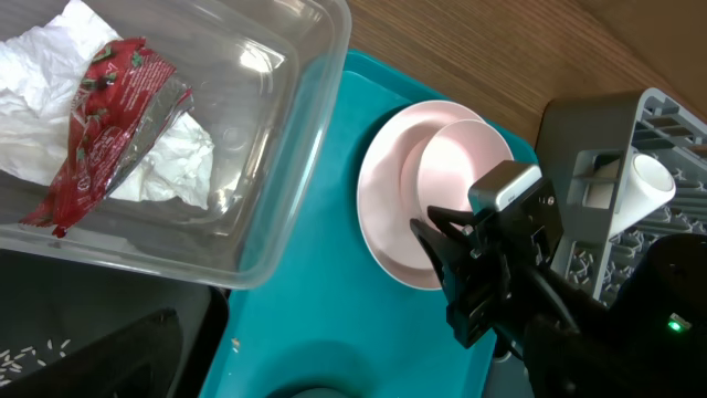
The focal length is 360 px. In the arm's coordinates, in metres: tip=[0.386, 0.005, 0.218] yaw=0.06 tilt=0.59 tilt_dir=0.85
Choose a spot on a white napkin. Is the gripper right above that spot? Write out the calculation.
White napkin: pixel (45, 56)
Going straight down, the gripper lands at: (260, 245)
Error right in the picture ≈ -0.116 m
Error up in the picture ≈ 0.112 m
Picture right, in the arm's axes = (cos(yaw), sin(yaw)) = (cos(0.06), sin(0.06)) = (0.998, 0.060)
Picture up, in the arm's axes = (-sin(yaw), cos(yaw)) = (-0.060, 0.998)
Move = error right × picture right + error up × picture up = -0.116 × (0.998, 0.060) + 0.112 × (-0.060, 0.998) = (-0.122, 0.105) m
New position = tip + move = (0.386, 0.005) + (-0.122, 0.105) = (0.264, 0.110) m
Length of the move = √((-0.122)² + 0.105²) = 0.161 m
Lined up (within 0.02 m)? 0.161 ≥ 0.02, so no
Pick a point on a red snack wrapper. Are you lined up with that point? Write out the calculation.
Red snack wrapper: pixel (130, 98)
Going straight down, the gripper lands at: (260, 245)
Error right in the picture ≈ -0.069 m
Error up in the picture ≈ 0.086 m
Picture right, in the arm's axes = (cos(yaw), sin(yaw)) = (cos(0.06), sin(0.06)) = (0.998, 0.060)
Picture up, in the arm's axes = (-sin(yaw), cos(yaw)) = (-0.060, 0.998)
Move = error right × picture right + error up × picture up = -0.069 × (0.998, 0.060) + 0.086 × (-0.060, 0.998) = (-0.074, 0.082) m
New position = tip + move = (0.386, 0.005) + (-0.074, 0.082) = (0.312, 0.087) m
Length of the move = √((-0.074)² + 0.082²) = 0.110 m
Lined up (within 0.02 m)? 0.110 ≥ 0.02, so no
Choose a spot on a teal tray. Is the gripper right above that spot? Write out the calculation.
Teal tray: pixel (337, 330)
Going straight down, the gripper lands at: (260, 245)
Error right in the picture ≈ 0.091 m
Error up in the picture ≈ -0.104 m
Picture right, in the arm's axes = (cos(yaw), sin(yaw)) = (cos(0.06), sin(0.06)) = (0.998, 0.060)
Picture up, in the arm's axes = (-sin(yaw), cos(yaw)) = (-0.060, 0.998)
Move = error right × picture right + error up × picture up = 0.091 × (0.998, 0.060) + (-0.104) × (-0.060, 0.998) = (0.097, -0.098) m
New position = tip + move = (0.386, 0.005) + (0.097, -0.098) = (0.483, -0.093) m
Length of the move = √(0.097² + (-0.098)²) = 0.138 m
Lined up (within 0.02 m)? 0.138 ≥ 0.02, so no
